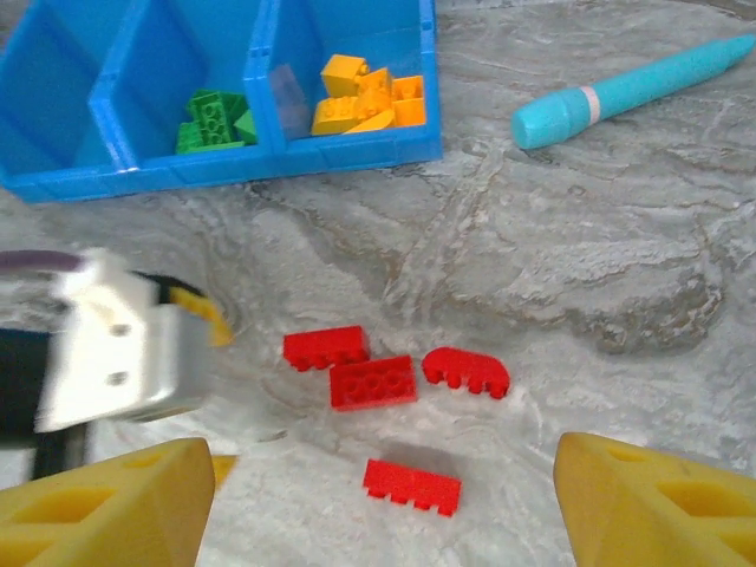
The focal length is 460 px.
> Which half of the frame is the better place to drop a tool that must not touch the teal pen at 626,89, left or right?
left
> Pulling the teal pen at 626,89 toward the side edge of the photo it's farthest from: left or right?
left
